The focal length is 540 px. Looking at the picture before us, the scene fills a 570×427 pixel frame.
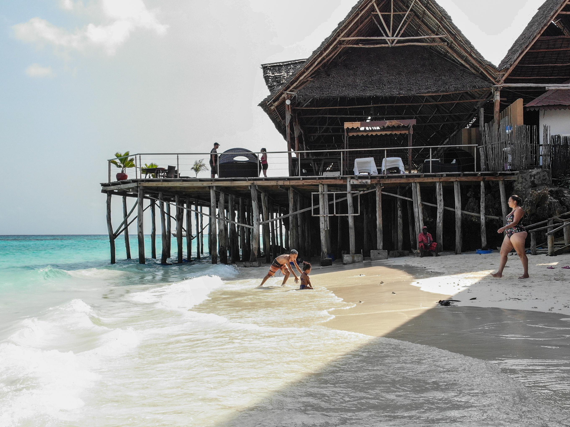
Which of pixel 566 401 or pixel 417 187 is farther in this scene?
pixel 417 187

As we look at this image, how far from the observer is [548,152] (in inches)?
630

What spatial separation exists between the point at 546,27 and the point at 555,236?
6.39 meters

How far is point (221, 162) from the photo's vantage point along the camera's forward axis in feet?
59.7

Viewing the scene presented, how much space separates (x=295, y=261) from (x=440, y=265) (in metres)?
4.01

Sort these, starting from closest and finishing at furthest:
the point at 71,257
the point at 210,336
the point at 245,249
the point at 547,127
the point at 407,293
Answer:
1. the point at 210,336
2. the point at 407,293
3. the point at 547,127
4. the point at 245,249
5. the point at 71,257

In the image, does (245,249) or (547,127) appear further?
(245,249)

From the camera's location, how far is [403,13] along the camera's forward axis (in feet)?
57.5

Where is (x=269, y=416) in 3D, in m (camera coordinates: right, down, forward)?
(-0.09, 1.15, 2.99)

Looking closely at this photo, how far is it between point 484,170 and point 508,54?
396 cm

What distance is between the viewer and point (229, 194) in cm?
1957

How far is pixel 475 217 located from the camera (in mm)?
17426

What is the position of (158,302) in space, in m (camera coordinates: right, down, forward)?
(-2.21, 1.54, 9.24)

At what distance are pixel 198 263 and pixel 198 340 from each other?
1445cm

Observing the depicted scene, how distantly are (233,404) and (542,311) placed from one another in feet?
13.7

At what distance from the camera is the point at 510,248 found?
9.06 meters

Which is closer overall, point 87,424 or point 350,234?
point 87,424

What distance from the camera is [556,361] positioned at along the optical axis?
385cm

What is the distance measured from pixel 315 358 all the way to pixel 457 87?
14534 millimetres

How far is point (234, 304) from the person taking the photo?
840 centimetres

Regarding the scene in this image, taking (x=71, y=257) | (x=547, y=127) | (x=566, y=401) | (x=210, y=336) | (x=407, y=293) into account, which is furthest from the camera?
(x=71, y=257)

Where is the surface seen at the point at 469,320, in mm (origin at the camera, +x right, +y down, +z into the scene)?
(1966, 1142, 5712)

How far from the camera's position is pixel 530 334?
4.83 metres
